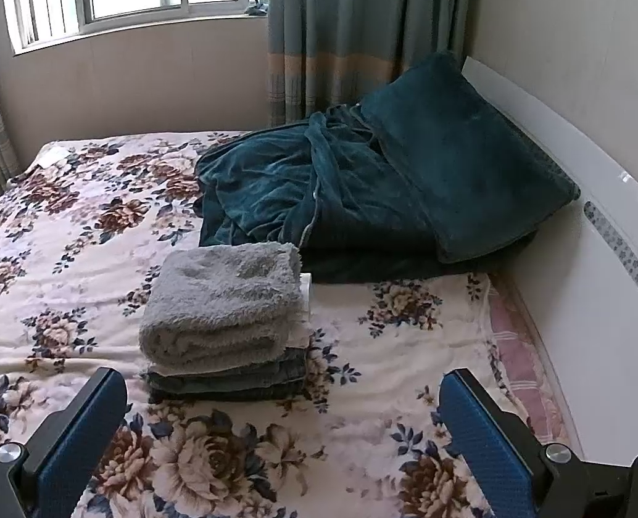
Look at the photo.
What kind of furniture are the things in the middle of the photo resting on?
A bed
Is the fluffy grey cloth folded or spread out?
Folded
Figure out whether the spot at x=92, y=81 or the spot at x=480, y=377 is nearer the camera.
The spot at x=480, y=377
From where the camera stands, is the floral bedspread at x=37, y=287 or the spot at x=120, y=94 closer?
The floral bedspread at x=37, y=287
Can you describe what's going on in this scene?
A bed with a flower-patterned cover stands in a room with a window and a grey-green curtain. A small stack of fabric items, with a fluffy grey one on top, sits on the bed, and a dark teal pillow and matching bedding are piled by the white headboard. Two gripper fingers with blue pads reach in from the bottom of the view.
